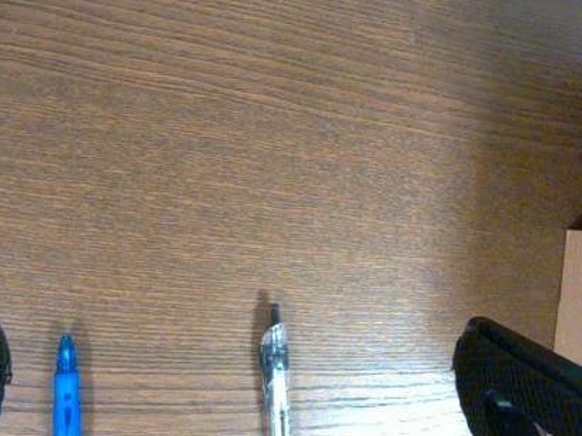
Is the blue pen less than 200 millimetres from the gripper's fingertips? Yes or no?
Answer: yes
